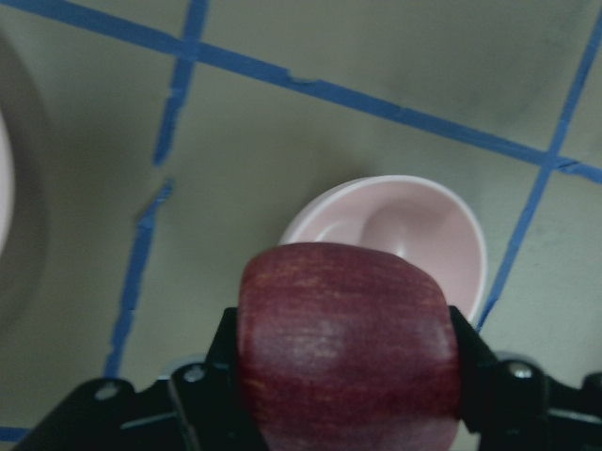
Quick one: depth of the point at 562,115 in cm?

29.1 cm

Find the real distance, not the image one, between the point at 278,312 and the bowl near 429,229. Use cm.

15.6 cm

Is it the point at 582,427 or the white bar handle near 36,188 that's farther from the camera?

I can't see the white bar handle here.

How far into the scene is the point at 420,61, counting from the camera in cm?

25.9 cm

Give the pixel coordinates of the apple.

346,330

